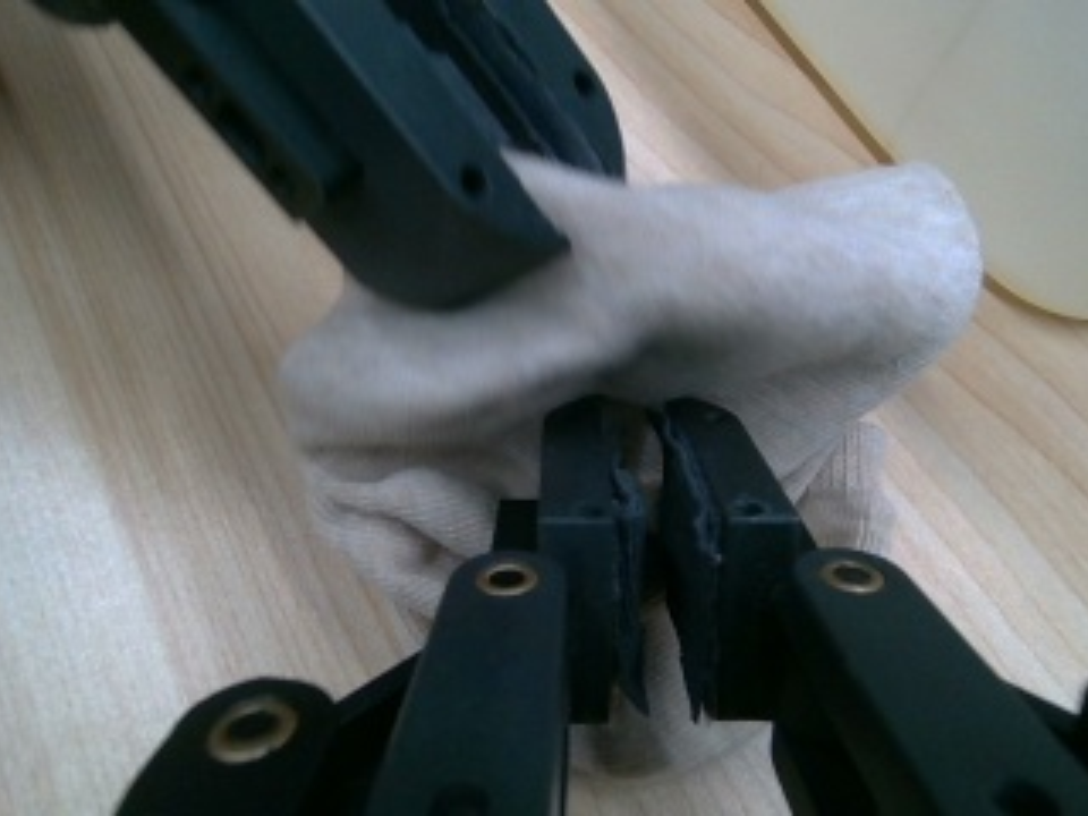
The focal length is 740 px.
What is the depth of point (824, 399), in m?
0.088
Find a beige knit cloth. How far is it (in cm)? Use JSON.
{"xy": [759, 300], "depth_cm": 7.4}
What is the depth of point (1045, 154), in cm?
12.9
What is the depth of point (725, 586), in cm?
6.9
